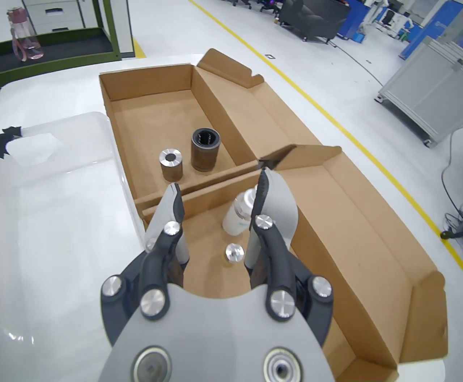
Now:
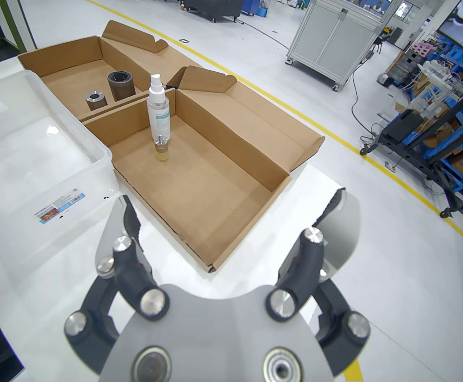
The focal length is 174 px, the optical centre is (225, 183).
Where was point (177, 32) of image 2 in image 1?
[265, 46]
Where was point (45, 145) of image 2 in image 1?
[99, 202]
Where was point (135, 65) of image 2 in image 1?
[227, 117]
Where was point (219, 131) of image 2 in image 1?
[312, 250]
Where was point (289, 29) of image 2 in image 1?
[385, 61]
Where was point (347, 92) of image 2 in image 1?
[439, 150]
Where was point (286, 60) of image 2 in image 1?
[376, 97]
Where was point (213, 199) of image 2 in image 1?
hidden
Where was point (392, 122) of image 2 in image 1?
out of view
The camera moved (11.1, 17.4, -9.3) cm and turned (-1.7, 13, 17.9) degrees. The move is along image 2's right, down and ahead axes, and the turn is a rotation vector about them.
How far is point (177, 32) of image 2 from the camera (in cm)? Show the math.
Match in image 1: (265, 46)
Lens distortion: too large to triangulate
Estimated depth ≈ 245.8 cm
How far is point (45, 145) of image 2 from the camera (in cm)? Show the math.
Match in image 1: (99, 202)
Lens distortion: too large to triangulate
Estimated depth ≈ 33.0 cm
